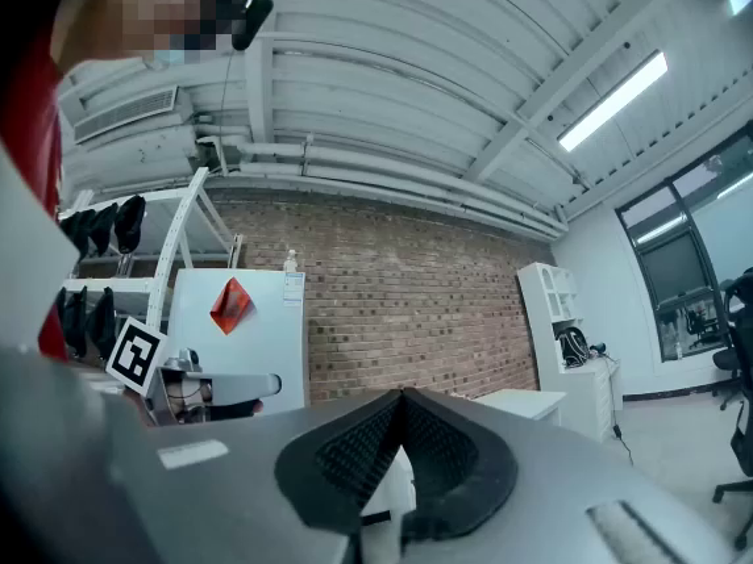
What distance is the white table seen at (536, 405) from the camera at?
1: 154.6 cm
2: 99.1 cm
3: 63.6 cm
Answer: 2
